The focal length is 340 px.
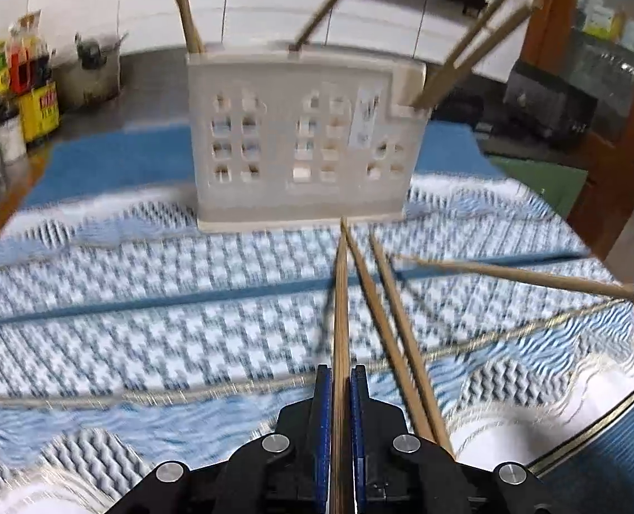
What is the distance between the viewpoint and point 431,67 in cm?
109.3

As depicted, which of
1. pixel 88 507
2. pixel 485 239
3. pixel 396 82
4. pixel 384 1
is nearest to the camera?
pixel 88 507

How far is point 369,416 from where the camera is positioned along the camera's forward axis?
0.09 meters

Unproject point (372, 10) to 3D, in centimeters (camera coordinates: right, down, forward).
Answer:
(16.2, -82.4, 91.1)

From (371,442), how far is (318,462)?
1.5 cm

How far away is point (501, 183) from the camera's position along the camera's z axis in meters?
0.43

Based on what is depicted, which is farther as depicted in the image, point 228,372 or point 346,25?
point 346,25

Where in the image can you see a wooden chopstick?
[341,319]

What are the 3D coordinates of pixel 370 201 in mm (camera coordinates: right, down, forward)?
(47, -50, 300)

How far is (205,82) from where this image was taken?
0.671ft

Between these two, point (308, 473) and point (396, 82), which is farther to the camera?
point (396, 82)

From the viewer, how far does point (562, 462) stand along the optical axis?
143 mm

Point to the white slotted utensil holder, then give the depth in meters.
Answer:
(303, 147), 0.250 meters

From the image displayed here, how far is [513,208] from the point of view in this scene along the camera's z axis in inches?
14.83

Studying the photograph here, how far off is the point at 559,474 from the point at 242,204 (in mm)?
302

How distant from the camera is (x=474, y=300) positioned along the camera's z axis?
0.813ft

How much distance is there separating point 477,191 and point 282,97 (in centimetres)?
28.9

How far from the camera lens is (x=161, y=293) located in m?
0.22

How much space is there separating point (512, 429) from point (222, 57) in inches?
11.79
